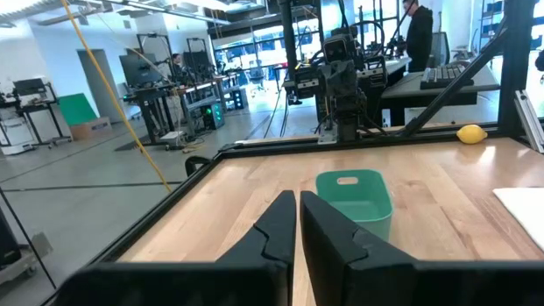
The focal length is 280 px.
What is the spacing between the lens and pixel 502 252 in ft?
1.069

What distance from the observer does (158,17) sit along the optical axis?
17.257ft

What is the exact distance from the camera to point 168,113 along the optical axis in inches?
180.01

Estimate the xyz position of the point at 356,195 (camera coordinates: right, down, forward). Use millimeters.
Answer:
(138, 69, 466)

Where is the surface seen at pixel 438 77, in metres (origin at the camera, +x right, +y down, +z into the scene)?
(0.584, -0.265, 0.990)

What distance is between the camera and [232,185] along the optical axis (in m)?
0.639

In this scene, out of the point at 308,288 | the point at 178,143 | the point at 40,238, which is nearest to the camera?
the point at 308,288

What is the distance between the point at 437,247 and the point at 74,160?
550.1 centimetres

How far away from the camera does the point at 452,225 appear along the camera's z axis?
385mm

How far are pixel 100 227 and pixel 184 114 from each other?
2644 mm

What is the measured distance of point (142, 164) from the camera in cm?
382.6

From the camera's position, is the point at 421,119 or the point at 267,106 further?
the point at 267,106

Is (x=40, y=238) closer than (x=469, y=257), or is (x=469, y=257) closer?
(x=469, y=257)

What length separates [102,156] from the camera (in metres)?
4.535

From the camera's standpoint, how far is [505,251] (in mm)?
325

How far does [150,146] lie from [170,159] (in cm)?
100.0

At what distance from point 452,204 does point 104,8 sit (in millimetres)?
6333

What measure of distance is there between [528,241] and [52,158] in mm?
6204

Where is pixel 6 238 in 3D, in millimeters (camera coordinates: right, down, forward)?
(-1639, 530, 1734)

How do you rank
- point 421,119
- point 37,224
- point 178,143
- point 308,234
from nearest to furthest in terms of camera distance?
point 308,234, point 421,119, point 37,224, point 178,143

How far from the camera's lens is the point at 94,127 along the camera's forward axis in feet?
19.384

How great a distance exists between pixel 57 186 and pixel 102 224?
1703 millimetres

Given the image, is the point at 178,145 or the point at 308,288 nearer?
the point at 308,288
